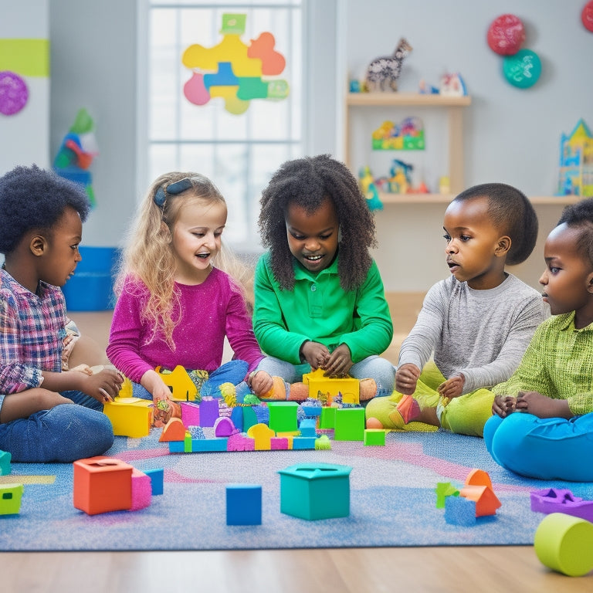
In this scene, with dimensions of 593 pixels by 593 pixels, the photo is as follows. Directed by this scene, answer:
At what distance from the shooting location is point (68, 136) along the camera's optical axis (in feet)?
17.0

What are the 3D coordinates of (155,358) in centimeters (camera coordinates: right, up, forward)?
(-36, -16, 218)

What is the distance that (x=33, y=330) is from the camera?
5.27 ft

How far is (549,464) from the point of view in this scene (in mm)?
1383

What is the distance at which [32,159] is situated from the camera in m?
4.91

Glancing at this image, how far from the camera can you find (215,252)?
7.18ft

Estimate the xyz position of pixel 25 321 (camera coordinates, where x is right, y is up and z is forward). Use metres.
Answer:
(-0.51, -0.05, 1.59)

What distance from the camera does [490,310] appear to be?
1942mm

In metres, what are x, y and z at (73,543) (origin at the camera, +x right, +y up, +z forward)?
(-0.27, -0.30, 1.01)

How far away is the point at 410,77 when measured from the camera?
4.46m

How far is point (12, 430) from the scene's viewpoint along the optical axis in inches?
59.9

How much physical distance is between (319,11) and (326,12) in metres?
0.05

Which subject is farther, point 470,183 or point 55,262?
point 470,183

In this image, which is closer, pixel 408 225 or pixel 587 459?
pixel 587 459

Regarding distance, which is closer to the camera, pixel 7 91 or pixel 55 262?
pixel 55 262

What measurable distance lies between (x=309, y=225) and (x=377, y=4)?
2768mm

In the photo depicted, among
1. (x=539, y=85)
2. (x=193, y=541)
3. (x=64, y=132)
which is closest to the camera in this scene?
(x=193, y=541)

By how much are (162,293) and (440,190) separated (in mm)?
2596

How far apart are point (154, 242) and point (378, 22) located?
2.72 m

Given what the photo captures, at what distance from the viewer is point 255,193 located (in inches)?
220

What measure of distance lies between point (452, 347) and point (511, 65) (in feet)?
9.57

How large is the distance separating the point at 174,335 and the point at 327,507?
1.15 m

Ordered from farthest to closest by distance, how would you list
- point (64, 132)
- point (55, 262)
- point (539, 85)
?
point (64, 132) > point (539, 85) > point (55, 262)
